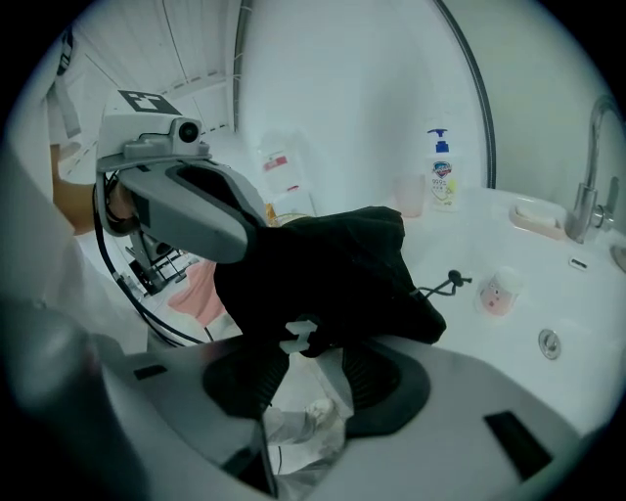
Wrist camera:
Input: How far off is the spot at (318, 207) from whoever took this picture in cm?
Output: About 113 centimetres
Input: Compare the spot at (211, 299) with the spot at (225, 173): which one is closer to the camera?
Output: The spot at (225, 173)
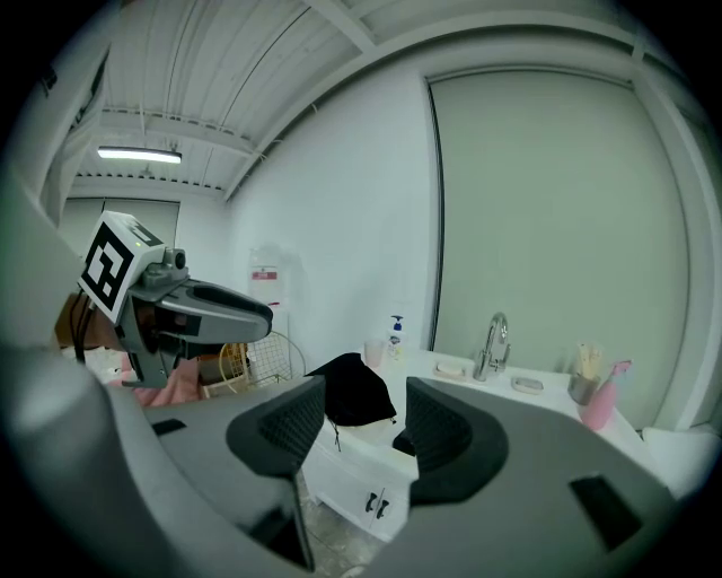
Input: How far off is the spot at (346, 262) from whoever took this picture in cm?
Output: About 94 centimetres
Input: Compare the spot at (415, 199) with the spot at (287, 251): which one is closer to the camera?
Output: The spot at (415, 199)
